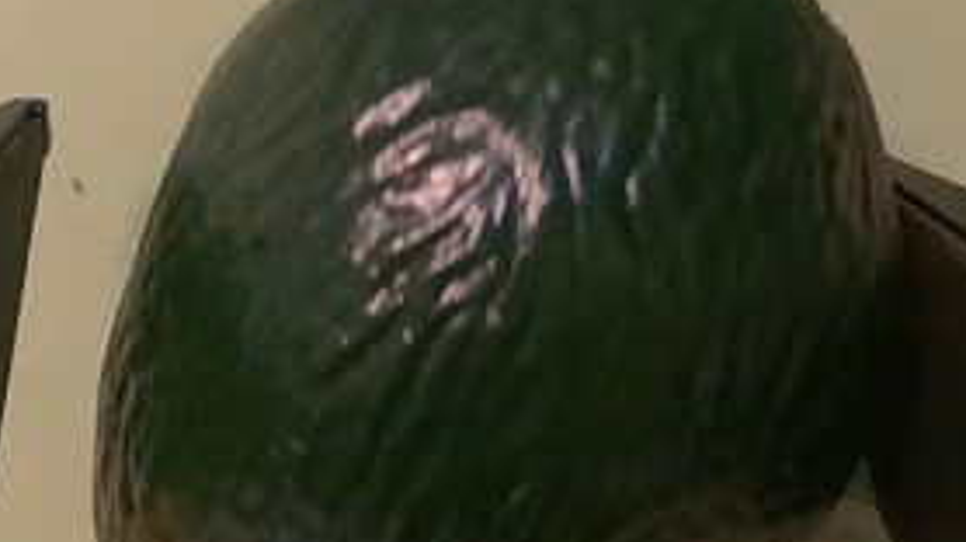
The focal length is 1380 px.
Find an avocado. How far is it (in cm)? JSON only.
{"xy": [502, 356], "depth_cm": 9.0}
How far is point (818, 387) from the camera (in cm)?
9.7
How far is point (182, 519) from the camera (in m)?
0.097
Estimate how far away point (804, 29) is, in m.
0.097
